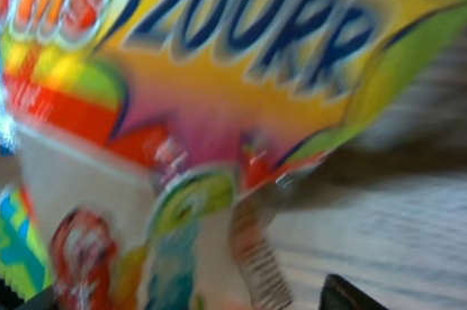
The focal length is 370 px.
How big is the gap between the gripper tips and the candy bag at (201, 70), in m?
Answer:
0.062
